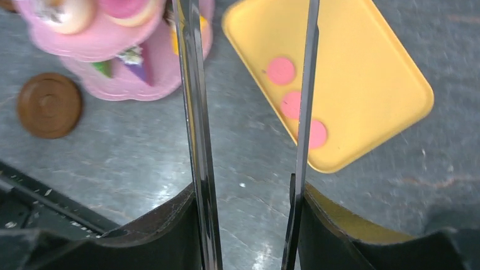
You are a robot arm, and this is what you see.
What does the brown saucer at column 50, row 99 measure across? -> I'd put it at 4.3 inches.
